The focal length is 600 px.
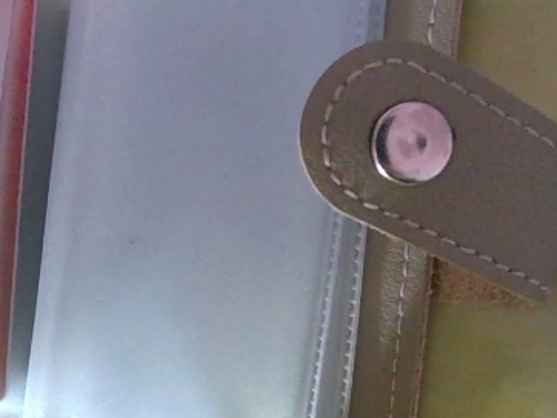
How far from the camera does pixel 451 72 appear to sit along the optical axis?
7.4 centimetres

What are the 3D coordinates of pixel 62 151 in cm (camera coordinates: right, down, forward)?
(-4.2, -1.1, 11.8)

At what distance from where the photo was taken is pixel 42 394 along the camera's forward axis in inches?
4.54

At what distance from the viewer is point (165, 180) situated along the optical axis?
10.7 centimetres

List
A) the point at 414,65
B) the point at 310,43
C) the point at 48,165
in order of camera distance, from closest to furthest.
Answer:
the point at 414,65 → the point at 310,43 → the point at 48,165

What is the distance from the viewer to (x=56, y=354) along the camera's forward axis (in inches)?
4.51

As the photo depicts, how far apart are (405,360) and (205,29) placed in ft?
0.21

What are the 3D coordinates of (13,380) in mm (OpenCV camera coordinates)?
(-53, 34, 119)

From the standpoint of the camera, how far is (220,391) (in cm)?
9.8

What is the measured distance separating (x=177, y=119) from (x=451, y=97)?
0.167ft

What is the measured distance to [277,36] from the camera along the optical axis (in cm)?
10.0

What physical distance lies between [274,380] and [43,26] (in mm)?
85

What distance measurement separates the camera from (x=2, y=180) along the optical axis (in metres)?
0.12

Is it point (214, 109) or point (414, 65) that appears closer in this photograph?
point (414, 65)

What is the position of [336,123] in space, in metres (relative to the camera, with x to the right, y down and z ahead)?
(0.007, -0.010, 0.073)

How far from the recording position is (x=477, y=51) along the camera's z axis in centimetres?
9.3

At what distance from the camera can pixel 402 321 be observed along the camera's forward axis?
0.09m

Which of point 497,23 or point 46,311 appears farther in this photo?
point 46,311

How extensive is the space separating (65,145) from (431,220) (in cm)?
7.6

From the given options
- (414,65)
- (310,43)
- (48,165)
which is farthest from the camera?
(48,165)

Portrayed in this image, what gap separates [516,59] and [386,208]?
1.44 inches

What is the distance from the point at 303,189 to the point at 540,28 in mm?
43
